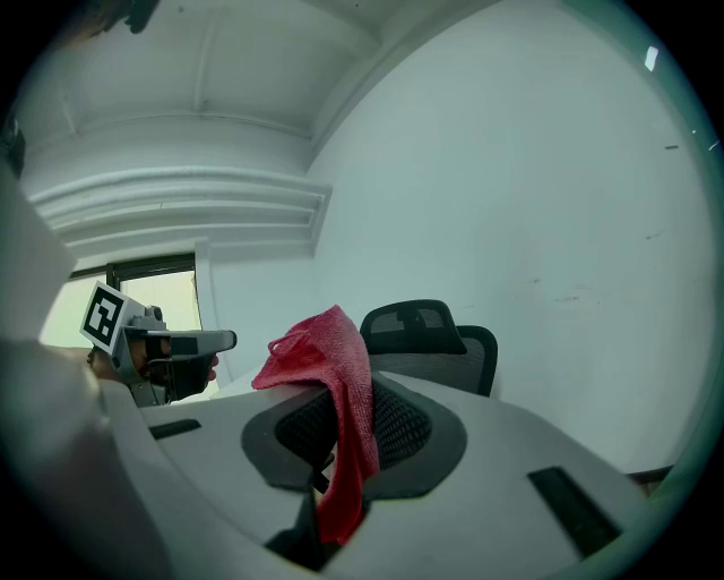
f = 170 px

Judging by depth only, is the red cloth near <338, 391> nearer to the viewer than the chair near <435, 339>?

yes

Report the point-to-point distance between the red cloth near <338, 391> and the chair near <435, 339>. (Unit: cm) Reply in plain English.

~48.3cm

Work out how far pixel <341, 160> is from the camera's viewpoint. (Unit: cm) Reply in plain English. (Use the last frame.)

I'd estimate 116.5cm.

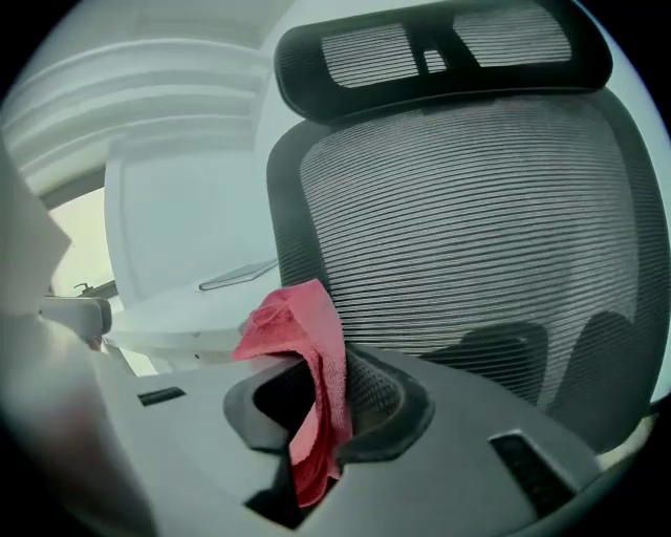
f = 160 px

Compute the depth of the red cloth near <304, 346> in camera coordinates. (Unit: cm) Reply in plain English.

The camera is 8.6cm from the red cloth near <304, 346>.

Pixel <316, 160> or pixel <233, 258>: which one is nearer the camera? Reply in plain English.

Pixel <316, 160> is in front.

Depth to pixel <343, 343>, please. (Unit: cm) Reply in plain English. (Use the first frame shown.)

Its depth is about 9.4cm.

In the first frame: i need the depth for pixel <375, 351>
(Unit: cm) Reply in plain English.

Depth: 61.2cm.

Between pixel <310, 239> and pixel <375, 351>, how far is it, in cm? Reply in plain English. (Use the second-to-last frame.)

I'd say 140.5cm.

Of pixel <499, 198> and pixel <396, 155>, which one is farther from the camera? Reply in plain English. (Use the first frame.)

Pixel <396, 155> is deeper.

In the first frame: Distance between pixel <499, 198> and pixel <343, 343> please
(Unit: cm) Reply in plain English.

Estimated: 77.4cm.

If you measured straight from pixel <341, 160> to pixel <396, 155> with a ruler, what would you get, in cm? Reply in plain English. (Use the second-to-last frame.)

56.1cm or so.

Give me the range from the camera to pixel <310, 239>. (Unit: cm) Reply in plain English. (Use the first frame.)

Roughly 166.7cm from the viewpoint.

